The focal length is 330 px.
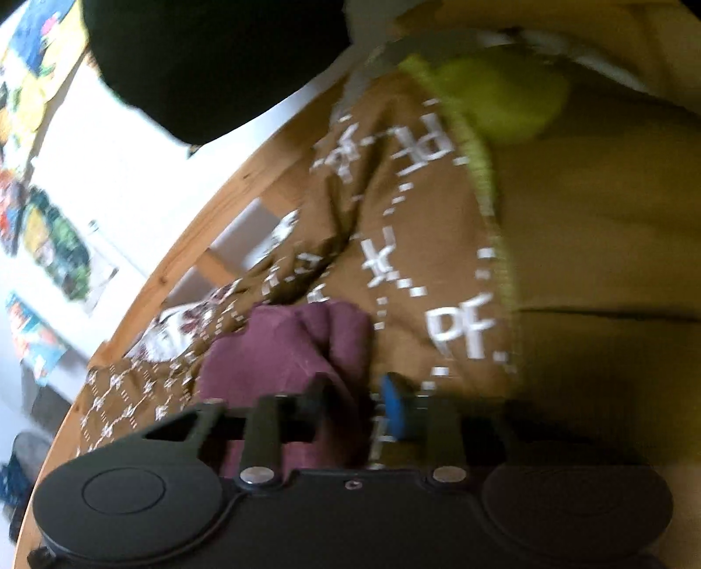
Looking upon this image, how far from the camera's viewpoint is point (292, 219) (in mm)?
453

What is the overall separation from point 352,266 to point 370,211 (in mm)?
39

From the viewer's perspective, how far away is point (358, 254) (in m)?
0.209

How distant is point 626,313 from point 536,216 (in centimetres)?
5.7

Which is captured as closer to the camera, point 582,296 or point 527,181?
point 582,296

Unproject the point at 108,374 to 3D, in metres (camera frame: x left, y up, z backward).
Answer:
(0.511, -0.155, -0.525)

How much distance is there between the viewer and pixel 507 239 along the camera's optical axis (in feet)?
0.408

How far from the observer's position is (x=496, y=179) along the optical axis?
0.472 feet

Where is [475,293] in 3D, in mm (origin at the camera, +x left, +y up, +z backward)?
(-47, 2, -123)

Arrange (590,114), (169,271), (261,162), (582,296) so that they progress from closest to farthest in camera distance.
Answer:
1. (582,296)
2. (590,114)
3. (261,162)
4. (169,271)

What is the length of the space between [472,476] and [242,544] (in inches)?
1.71

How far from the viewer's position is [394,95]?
159mm

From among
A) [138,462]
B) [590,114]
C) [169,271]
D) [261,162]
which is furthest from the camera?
[169,271]

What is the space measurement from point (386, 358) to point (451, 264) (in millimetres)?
55

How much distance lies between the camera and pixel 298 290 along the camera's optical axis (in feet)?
0.880

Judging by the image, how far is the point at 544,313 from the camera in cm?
10.3

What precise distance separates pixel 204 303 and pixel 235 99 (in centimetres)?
44.3

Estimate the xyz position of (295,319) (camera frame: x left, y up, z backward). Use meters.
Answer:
(0.034, -0.011, -0.187)

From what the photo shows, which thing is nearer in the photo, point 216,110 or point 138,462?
point 138,462

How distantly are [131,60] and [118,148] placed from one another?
0.448 metres

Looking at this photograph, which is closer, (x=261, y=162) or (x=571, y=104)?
(x=571, y=104)

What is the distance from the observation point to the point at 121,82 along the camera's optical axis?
16.4 cm

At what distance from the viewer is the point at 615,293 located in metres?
0.080
